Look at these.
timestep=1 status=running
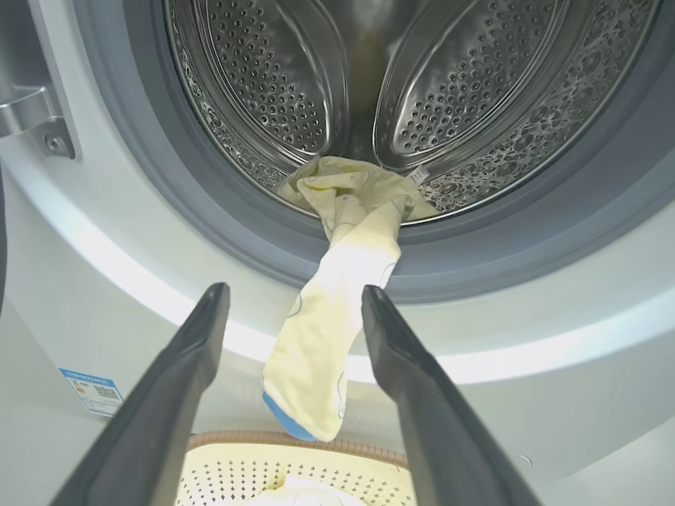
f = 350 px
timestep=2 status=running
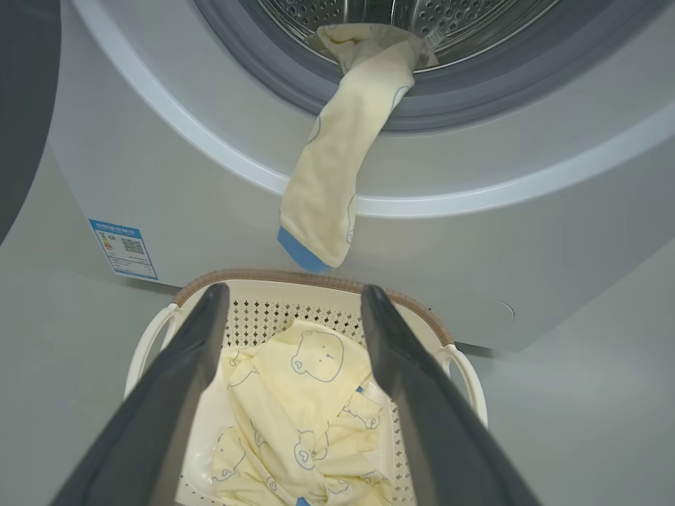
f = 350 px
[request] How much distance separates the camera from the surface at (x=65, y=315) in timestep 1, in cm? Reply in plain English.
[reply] The depth is 26.1 cm.
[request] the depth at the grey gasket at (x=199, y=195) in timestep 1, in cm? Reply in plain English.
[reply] Somewhere near 20.4 cm.
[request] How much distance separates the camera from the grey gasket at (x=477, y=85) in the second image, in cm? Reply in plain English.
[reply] Around 26.2 cm.
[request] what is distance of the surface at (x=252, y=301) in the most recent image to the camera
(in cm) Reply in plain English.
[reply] About 39.9 cm from the camera.
